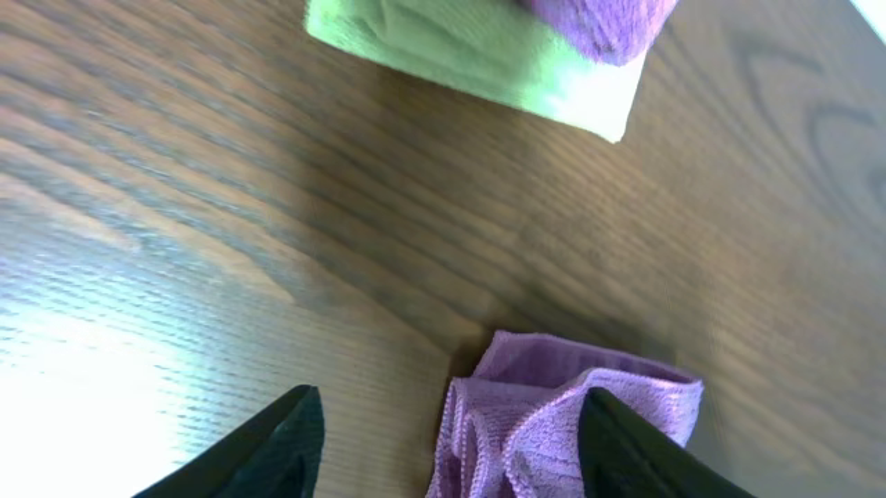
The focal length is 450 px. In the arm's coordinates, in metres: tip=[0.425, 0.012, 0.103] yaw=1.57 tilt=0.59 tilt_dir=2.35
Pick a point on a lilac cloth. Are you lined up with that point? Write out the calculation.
Lilac cloth: pixel (508, 429)
Spot straight below the gripper: (332, 314)
Gap right in the image ≈ 0.066 m
Gap up in the image ≈ -0.047 m
Image right, in the arm's axes = (cos(yaw), sin(yaw)) = (cos(1.57), sin(1.57)) = (0.001, 1.000)
Image up, in the arm's axes = (-sin(yaw), cos(yaw)) = (-1.000, 0.001)
Move = gap right × image right + gap up × image up = 0.066 × (0.001, 1.000) + (-0.047) × (-1.000, 0.001) = (0.047, 0.066) m
Target = tip + move = (0.425, 0.012) + (0.047, 0.066) = (0.472, 0.078) m
Distance to move = √(0.047² + 0.066²) = 0.081 m
Lined up (within 0.02 m)? 0.081 ≥ 0.02, so no
